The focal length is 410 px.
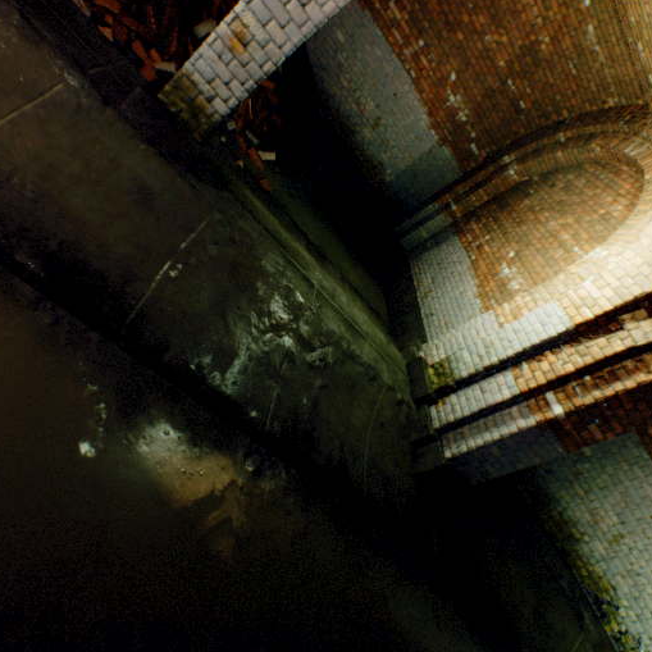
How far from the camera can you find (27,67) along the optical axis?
8.35 ft

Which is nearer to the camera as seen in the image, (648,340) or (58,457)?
(58,457)

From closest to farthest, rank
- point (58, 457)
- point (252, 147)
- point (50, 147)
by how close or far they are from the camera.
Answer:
point (58, 457), point (50, 147), point (252, 147)

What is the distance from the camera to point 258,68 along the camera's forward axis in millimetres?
2818

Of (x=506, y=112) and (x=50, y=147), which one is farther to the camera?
(x=506, y=112)

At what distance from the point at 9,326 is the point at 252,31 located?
236cm

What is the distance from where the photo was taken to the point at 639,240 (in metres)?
4.10

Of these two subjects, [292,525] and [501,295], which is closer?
[292,525]

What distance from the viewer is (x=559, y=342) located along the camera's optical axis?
14.1 ft

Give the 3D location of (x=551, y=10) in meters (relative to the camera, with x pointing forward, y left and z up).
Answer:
(5.66, -3.28, 4.58)

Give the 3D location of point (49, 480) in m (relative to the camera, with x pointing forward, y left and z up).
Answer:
(1.97, 1.28, -0.71)

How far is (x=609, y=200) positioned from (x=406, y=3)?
4428 mm

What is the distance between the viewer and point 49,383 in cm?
216

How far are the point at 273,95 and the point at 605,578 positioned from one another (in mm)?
8485

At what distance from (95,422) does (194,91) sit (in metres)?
2.36

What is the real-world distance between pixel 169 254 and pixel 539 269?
4.99 meters

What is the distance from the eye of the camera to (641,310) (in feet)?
12.7

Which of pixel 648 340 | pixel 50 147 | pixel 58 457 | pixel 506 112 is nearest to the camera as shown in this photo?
pixel 58 457

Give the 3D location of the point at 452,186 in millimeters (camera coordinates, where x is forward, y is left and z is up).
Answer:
(8012, -2540, 2804)

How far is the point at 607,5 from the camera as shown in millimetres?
5057

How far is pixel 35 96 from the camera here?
2.56 metres

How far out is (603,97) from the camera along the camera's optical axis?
6.15 metres

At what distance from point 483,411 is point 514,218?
12.9ft
